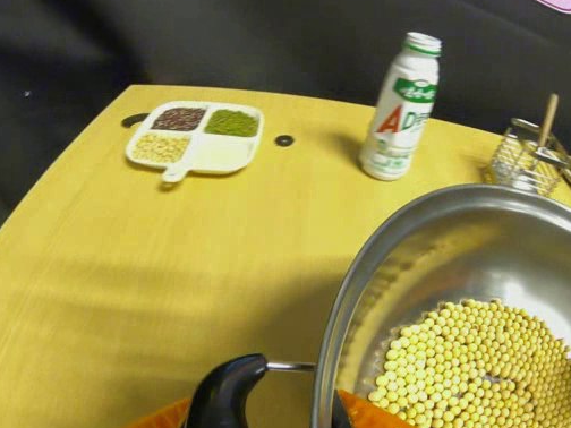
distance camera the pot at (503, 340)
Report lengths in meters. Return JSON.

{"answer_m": 0.204}

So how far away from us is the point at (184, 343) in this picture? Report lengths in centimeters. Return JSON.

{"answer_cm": 25.9}

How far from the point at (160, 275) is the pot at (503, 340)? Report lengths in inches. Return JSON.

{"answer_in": 11.2}

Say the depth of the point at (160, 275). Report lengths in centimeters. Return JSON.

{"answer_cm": 30.4}

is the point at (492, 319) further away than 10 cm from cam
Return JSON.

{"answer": true}

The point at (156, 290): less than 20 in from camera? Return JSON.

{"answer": true}

